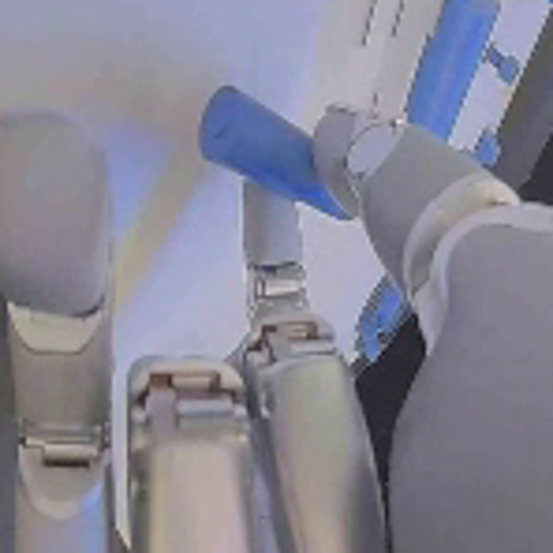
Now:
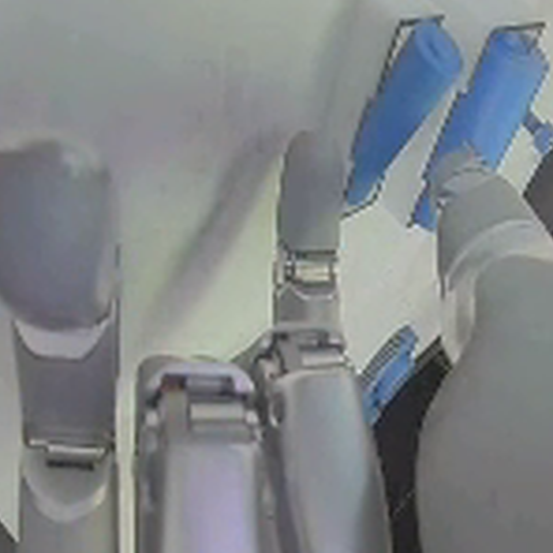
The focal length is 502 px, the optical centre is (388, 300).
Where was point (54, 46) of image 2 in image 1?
[133, 34]
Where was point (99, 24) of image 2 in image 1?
[163, 15]
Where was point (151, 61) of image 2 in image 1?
[197, 39]
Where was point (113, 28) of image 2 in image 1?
[173, 17]
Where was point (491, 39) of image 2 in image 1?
out of view
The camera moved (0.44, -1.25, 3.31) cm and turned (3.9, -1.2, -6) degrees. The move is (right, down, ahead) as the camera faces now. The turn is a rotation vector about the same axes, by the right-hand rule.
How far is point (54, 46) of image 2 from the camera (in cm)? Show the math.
Same point in image 1: (133, 34)
Lens distortion: too large to triangulate
Depth by eye ≈ 6.4 cm
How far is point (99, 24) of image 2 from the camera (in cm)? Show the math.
Same point in image 1: (163, 15)
Lens distortion: too large to triangulate
Depth by eye ≈ 6.8 cm
